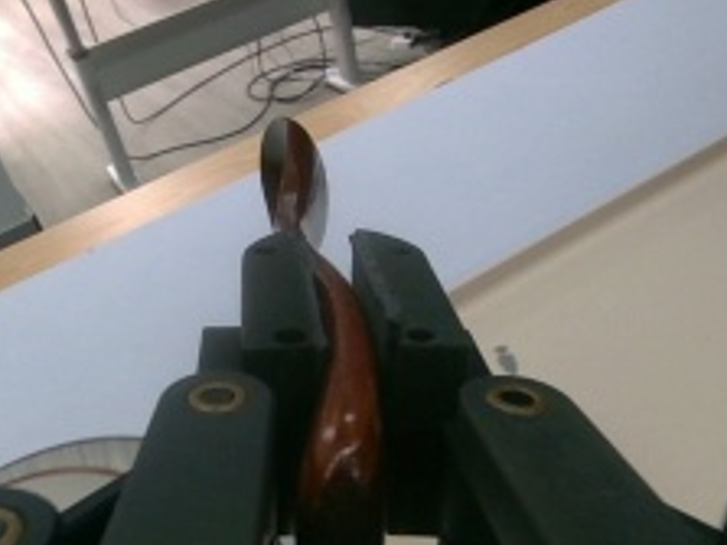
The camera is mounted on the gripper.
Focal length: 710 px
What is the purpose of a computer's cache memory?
It stores frequently used data so that the processor can access it more quickly.
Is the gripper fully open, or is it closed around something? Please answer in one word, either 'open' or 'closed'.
Closed
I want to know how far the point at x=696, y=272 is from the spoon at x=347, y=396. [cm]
approx. 33.7 cm
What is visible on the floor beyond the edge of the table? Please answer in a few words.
Dark cables and grey furniture legs
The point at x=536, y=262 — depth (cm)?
approx. 39.6 cm
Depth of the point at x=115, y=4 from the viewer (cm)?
approx. 304.1 cm
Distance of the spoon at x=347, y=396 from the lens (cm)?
approx. 8.5 cm
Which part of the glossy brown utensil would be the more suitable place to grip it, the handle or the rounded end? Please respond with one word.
Handle
